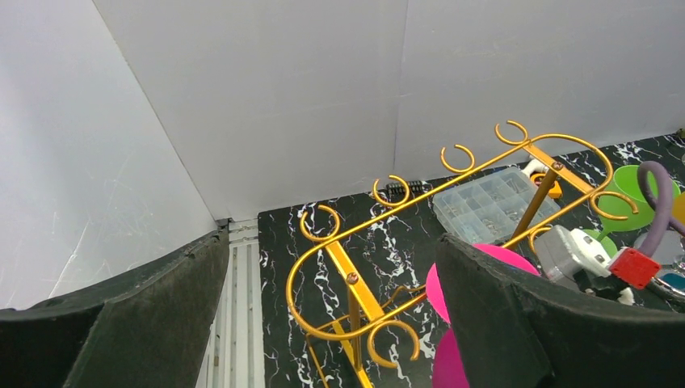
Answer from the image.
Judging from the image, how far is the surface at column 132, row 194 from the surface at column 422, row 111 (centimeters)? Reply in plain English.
I'd say 49.9 centimeters.
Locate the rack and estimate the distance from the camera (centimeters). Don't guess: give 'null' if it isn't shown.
column 363, row 299, 26.2 centimeters
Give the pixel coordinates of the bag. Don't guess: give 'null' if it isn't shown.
null
